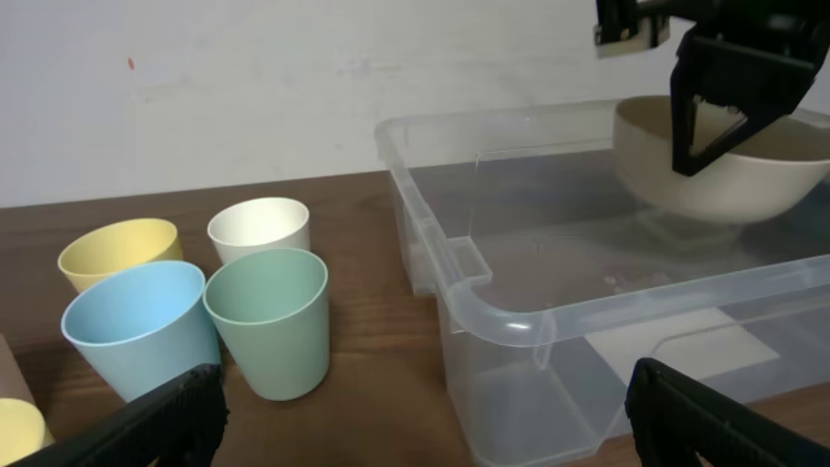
Which would a lidar pulse from the camera bounce back from sooner: the light blue cup at (x=131, y=352) or the white cup at (x=257, y=226)? Answer in JSON.
Answer:
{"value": "the light blue cup"}
If a reach ended at the yellow cup at (x=134, y=241) instead of the pale green cup at (x=266, y=292), which way must the arm go to fix it, right or left? Answer in JSON.
Answer:
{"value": "right"}
If the image were cropped to keep only x < width / 2, would the white cup at (x=257, y=226) be cut out? Answer in JSON.
Answer:
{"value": "no"}
If the pale green cup at (x=266, y=292)'s image x-coordinate (increasing rightward) were mistakenly reported using the light blue cup at (x=131, y=352)'s, would the value be too large or too small? Answer in JSON.
Answer:
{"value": "too small"}
If I'm facing the camera, should I look to my right or left of the light blue cup at (x=131, y=352) to find the white cup at (x=257, y=226)? Answer in JSON.
Answer:
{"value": "left"}
